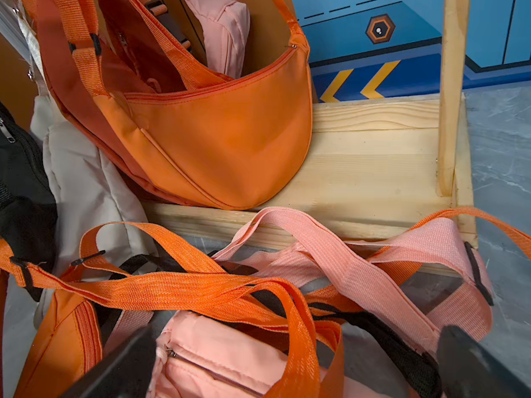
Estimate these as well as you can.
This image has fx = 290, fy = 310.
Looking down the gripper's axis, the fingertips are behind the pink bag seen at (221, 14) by forty centimetres.
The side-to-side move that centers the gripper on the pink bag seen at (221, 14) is eleven centimetres left.
